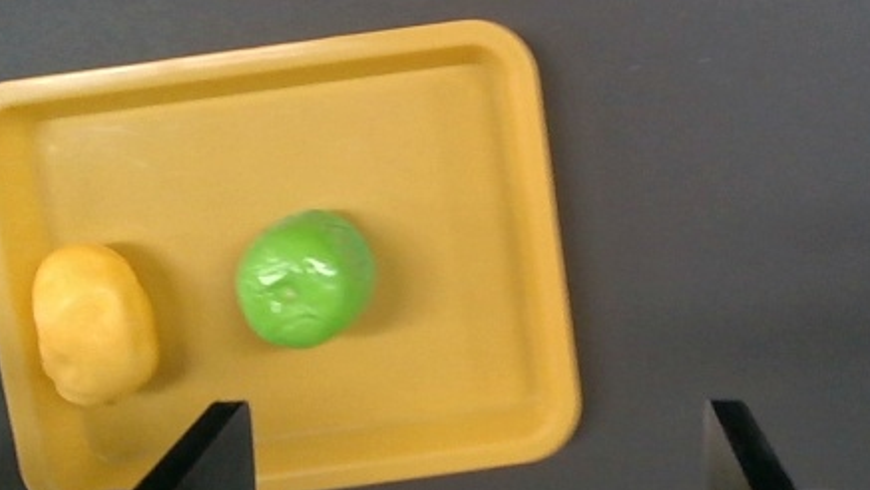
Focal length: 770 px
To pan the camera from the potato toward the apple, which way should it not turn, left or right?
(A) left
(B) right
=> (A)
If you swept your gaze across the photo from one side edge to the other, which edge, right or left, should you start from to reach the apple as late as possible?
(A) left
(B) right
=> (B)
If a marble started at the potato and rolled straight toward the left edge of the photo, would it cross the photo's centre line?
(A) yes
(B) no
=> (B)
